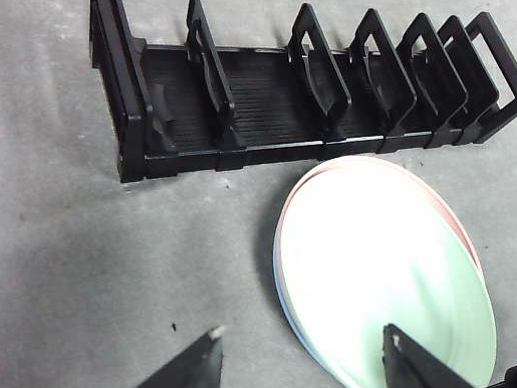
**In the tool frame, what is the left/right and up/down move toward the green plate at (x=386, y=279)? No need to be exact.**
3 inches to the right, 4 inches down

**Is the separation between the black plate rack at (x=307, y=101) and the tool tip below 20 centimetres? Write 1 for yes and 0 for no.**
0

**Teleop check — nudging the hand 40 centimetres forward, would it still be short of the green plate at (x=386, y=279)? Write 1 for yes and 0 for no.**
0

